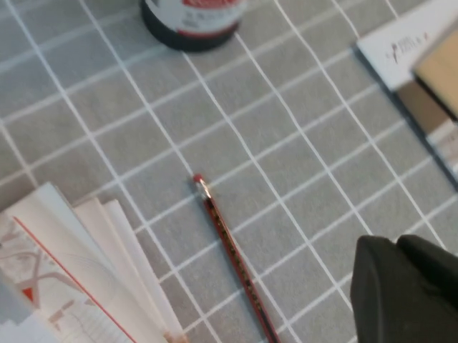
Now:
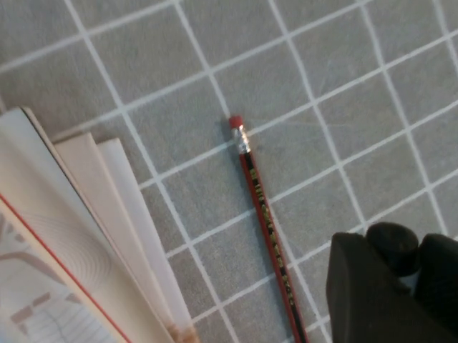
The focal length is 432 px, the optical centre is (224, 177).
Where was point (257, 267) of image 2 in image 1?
[229, 283]
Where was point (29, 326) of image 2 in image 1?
[61, 324]
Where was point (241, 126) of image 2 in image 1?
[201, 180]
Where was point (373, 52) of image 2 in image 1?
[290, 121]
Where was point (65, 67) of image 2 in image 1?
[78, 158]
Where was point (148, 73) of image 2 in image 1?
[134, 154]
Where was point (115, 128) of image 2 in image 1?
[114, 193]
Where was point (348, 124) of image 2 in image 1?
[281, 171]
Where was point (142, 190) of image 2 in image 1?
[136, 234]
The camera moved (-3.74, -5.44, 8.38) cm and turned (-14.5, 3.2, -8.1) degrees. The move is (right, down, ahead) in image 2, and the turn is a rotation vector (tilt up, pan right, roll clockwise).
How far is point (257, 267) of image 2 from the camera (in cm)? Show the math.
Same point in image 1: (229, 283)
Lens distortion: small
Without the rotation = (229, 283) rotated by (14.5, -3.2, 8.1) degrees = (198, 170)
Shift in y = 170 - 267 = -97 px
Pixels from centre = 170 - 177 = -7 px
Depth = (focal length · move down - pixels from centre · move ahead) / shift = (432 · (-5.44) - (-7) · 8.38) / (-97) = (-2350.08 - (-58.66)) / (-97) = -2291.42 / (-97) = 23.6 cm
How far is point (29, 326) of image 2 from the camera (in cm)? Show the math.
Same point in image 1: (61, 324)
Lens distortion: small
Without the rotation = (61, 324) rotated by (14.5, -3.2, 8.1) degrees = (30, 187)
Shift in y = 187 - 326 = -139 px
Pixels from centre = 187 - 177 = 10 px
Depth = (focal length · move down - pixels from centre · move ahead) / shift = (432 · (-5.44) - 10 · 8.38) / (-139) = (-2350.08 - 83.8) / (-139) = -2433.88 / (-139) = 17.5 cm
